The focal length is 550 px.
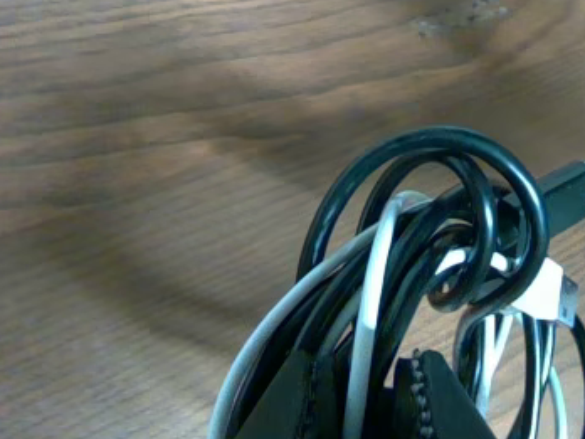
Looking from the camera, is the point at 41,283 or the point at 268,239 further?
the point at 268,239

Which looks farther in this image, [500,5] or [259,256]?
[500,5]

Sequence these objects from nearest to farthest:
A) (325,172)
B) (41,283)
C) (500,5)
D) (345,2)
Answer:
(41,283), (325,172), (345,2), (500,5)

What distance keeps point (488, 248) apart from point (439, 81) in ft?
0.77

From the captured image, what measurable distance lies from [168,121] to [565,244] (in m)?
0.23

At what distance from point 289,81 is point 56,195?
0.12 metres

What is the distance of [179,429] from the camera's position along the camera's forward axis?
223 mm

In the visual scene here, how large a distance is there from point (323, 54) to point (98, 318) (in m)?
0.17

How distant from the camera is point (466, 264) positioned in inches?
4.19

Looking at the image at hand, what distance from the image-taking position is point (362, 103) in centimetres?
29.2

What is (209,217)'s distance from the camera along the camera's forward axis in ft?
0.82

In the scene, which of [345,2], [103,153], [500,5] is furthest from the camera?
[500,5]

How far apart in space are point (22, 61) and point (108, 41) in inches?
1.44

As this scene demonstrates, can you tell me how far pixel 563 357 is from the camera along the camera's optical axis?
28.0 centimetres

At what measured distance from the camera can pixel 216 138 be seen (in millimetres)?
263

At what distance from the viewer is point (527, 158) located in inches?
12.38

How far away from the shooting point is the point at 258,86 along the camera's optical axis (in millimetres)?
278

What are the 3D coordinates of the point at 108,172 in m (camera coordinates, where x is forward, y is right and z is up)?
(0.245, -0.077, 0.020)

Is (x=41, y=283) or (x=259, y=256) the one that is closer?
(x=41, y=283)

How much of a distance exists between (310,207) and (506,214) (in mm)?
163

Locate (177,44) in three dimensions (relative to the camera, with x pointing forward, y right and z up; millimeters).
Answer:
(272, -55, 85)

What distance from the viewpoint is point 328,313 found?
0.335 feet

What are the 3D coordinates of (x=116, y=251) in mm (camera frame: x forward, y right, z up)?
(236, -71, -13)
